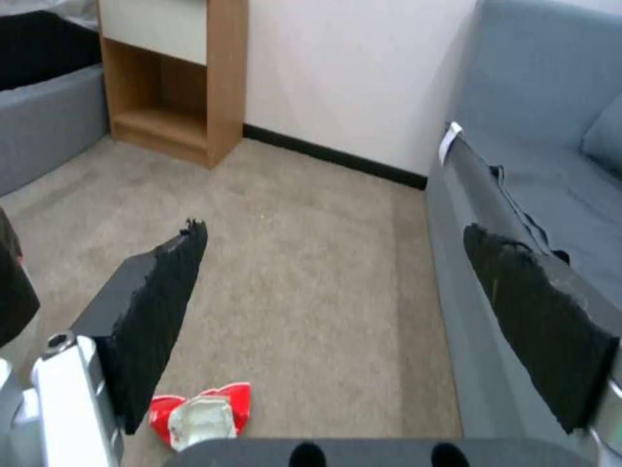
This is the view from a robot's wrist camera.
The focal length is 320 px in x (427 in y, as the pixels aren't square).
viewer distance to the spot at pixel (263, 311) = 72 centimetres.
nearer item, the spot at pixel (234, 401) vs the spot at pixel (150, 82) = The spot at pixel (234, 401).
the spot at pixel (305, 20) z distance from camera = 120 centimetres.
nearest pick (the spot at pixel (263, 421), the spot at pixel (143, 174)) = The spot at pixel (263, 421).
